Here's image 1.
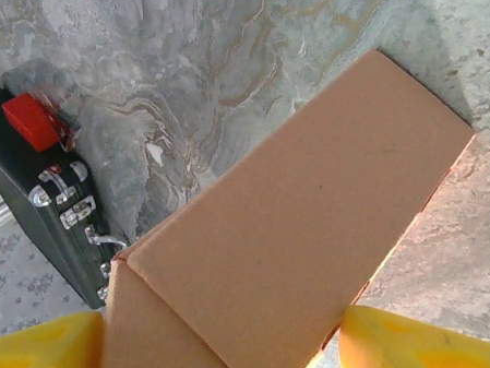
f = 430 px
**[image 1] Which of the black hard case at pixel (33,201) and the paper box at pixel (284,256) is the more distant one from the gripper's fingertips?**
The black hard case.

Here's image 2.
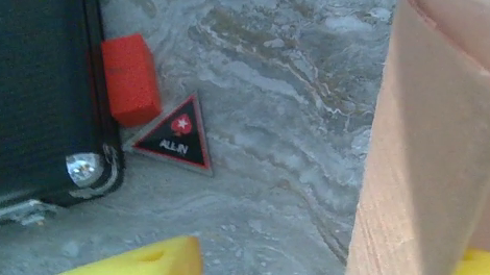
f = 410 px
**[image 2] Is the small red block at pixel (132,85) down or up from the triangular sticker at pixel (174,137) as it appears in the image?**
Up.

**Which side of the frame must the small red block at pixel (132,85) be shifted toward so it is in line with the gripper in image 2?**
Right.

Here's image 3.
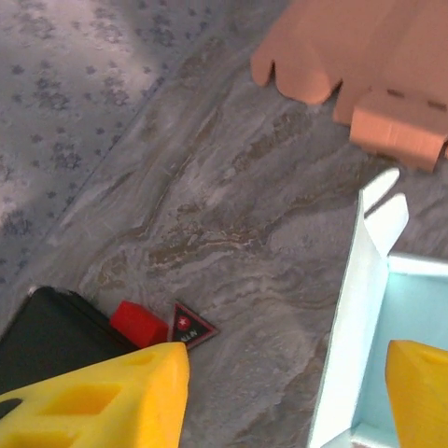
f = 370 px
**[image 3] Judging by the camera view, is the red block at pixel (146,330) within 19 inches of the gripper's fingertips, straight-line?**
Yes.

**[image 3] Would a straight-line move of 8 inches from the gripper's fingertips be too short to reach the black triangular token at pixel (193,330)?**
Yes.

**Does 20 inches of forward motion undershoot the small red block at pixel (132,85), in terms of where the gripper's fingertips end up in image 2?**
No.

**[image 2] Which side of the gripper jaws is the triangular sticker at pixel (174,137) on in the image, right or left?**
Left.

